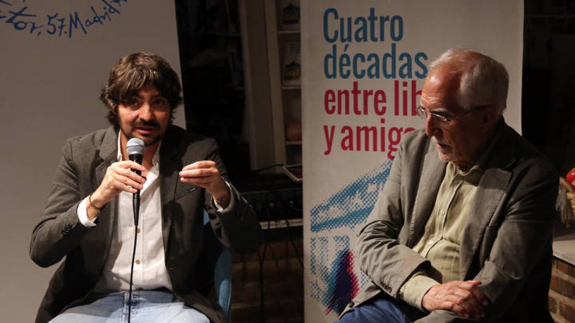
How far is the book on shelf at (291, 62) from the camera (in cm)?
361.9
